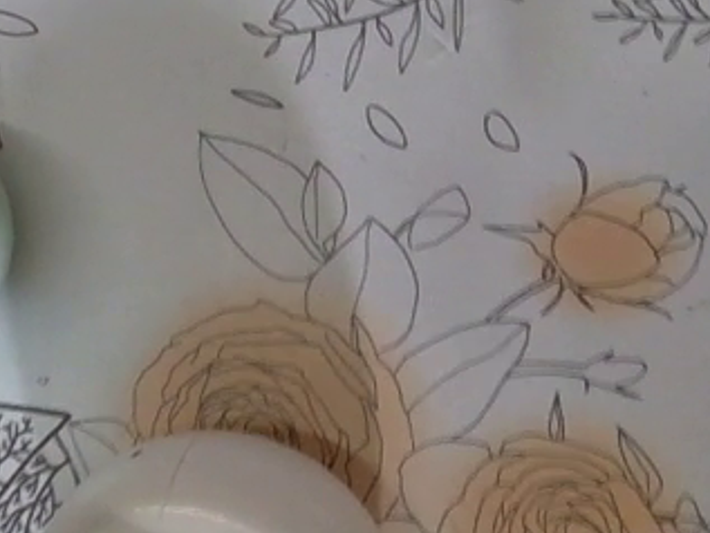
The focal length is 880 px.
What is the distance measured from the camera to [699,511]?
0.114m

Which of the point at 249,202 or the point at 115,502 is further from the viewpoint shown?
the point at 249,202

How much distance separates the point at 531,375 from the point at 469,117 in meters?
0.036

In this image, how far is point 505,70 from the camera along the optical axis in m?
0.120

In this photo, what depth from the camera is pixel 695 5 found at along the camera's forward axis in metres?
0.117

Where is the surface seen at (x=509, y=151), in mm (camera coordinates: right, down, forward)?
(21, -16, 119)

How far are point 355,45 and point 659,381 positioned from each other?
61 mm

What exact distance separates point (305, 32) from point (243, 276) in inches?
1.41

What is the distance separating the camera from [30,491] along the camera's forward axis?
0.127 meters

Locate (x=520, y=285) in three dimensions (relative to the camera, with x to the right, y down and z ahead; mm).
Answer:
(22, 3, 119)

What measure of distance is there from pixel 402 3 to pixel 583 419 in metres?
0.062

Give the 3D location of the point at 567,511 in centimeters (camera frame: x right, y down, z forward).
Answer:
(2.8, 3.2, 11.7)

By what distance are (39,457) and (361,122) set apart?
6.8 centimetres

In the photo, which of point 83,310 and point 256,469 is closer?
point 256,469

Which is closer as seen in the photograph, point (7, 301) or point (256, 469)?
point (256, 469)

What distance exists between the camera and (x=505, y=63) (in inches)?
4.72

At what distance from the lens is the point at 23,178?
0.130 m

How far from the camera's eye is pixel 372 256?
0.399ft

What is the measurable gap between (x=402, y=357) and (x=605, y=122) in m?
0.042

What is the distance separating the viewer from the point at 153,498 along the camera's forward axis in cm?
10.3

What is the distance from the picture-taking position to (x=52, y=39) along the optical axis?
0.130 metres
